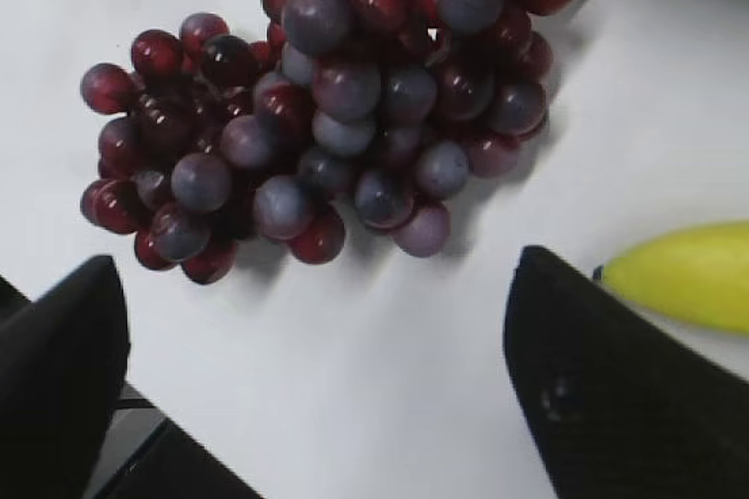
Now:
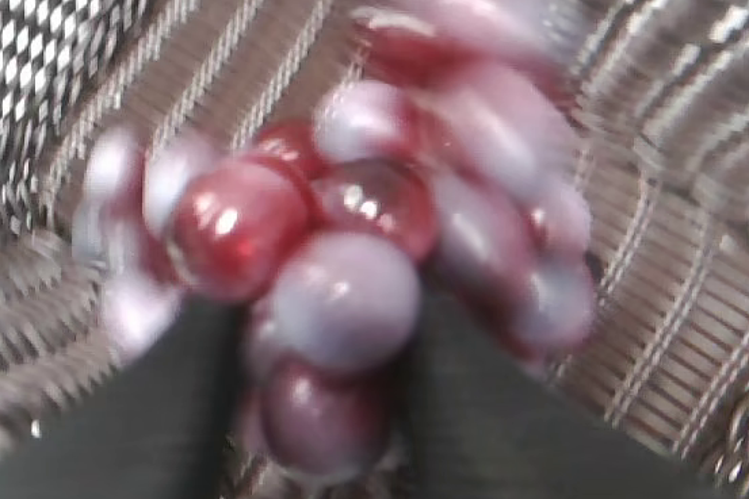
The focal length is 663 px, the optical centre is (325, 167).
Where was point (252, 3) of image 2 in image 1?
out of view
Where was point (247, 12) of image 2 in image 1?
out of view
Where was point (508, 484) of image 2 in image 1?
on the gripper
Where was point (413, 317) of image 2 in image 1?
moved
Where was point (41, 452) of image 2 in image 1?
on the gripper
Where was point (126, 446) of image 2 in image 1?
on the gripper
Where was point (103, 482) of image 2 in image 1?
on the gripper
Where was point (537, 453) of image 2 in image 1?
on the gripper
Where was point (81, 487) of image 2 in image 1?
on the gripper
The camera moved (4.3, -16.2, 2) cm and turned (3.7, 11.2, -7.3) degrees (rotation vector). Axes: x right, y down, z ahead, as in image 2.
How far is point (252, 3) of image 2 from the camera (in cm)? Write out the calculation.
Same point in image 1: out of view, so can't triangulate
Depth by eye ≈ 24.0 cm
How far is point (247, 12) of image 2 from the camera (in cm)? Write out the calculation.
Same point in image 1: out of view, so can't triangulate
Depth by eye ≈ 24.0 cm
